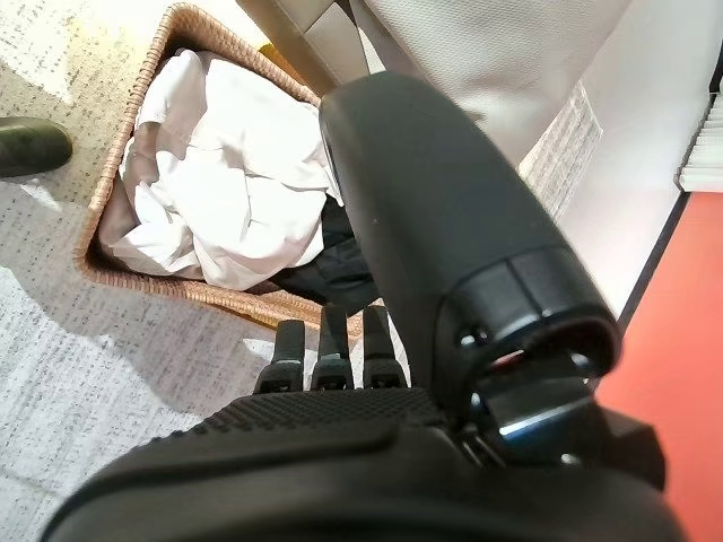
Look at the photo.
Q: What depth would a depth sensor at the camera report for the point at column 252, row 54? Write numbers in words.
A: forty-four centimetres
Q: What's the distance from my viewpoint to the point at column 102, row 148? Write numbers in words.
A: sixty-two centimetres
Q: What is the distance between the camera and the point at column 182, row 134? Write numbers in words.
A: forty-three centimetres
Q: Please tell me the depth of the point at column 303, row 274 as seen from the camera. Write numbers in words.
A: fifty-five centimetres
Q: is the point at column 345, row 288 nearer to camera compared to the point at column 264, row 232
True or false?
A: false
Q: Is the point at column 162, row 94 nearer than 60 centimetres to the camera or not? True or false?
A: true
